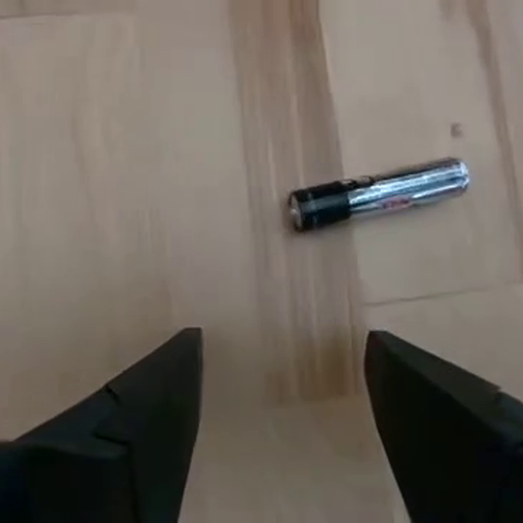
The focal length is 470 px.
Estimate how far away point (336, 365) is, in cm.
11.2
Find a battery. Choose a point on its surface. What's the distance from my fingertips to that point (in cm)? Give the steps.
Where the fingertips would meet: pixel (291, 344), depth ~ 10.9 cm
Battery: pixel (326, 204), depth ~ 11.1 cm
Forward = object depth - fingertip depth = 11.1 - 10.9 = 0.2 cm
Right of the fingertips ~ 0.8 cm
Down from the fingertips ~ -3.3 cm
Total distance = sqrt(forward**2 + right**2 + down**2) = sqrt(0.2**2 + 0.8**2 + (-3.3)**2) = 3.4 cm
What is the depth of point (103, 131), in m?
0.111
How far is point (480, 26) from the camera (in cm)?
12.5
